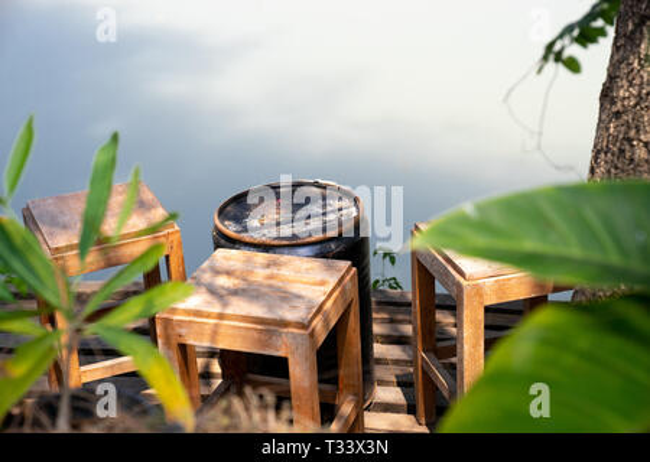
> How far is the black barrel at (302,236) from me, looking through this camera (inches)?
about 161.2 inches
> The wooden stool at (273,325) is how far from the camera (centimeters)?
about 347.2 centimeters
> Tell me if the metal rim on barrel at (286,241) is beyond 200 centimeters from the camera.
yes
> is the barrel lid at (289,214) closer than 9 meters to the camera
yes
